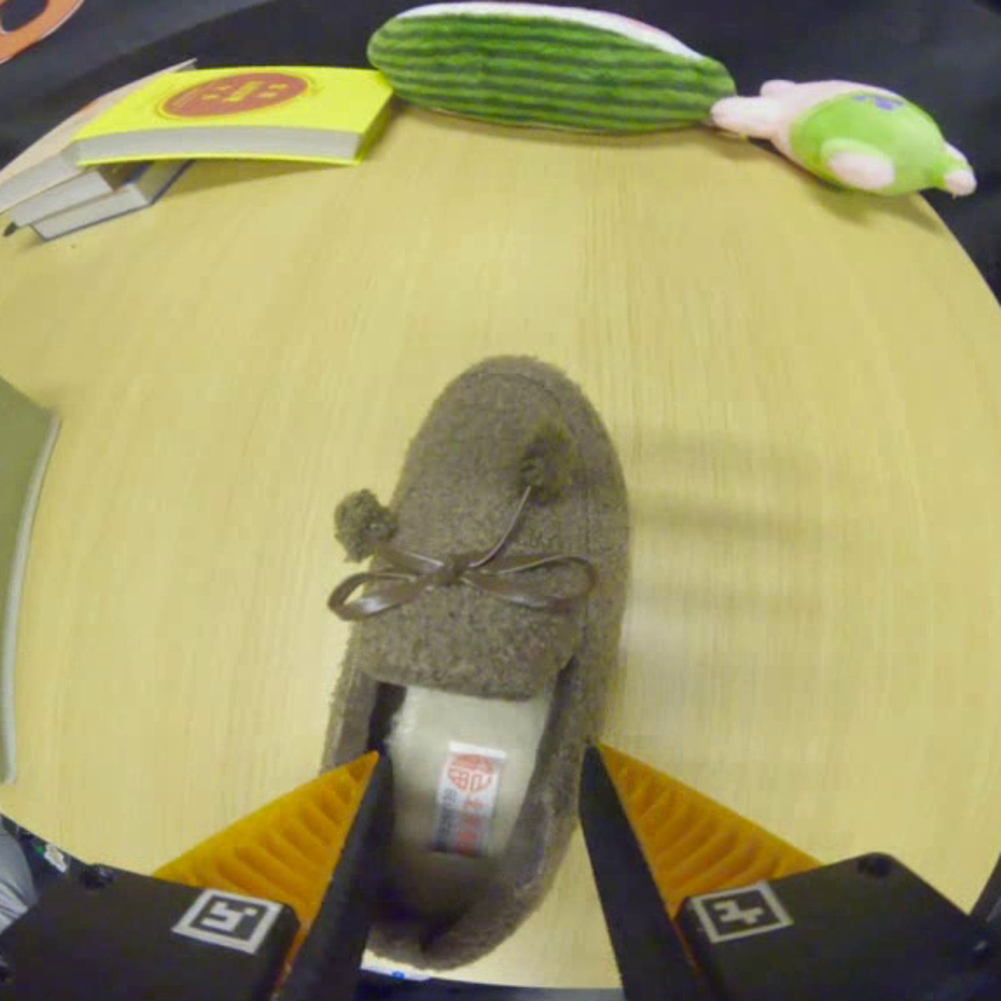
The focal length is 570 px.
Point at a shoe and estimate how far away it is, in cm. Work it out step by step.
Pixel: (480, 607)
Edges: (348, 651), (609, 676)
Size in pixels = sqrt((609 - 348)**2 + (676 - 651)**2) = 262 px
True size ~ 7.4 cm
Distance = focal length * true size / size in pixels = 570 * 7.4 / 262 = 16.1 cm
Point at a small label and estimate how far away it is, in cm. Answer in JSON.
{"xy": [232, 920], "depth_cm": 6.4}
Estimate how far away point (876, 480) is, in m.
0.228
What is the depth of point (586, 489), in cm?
16.4
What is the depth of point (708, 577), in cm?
22.5
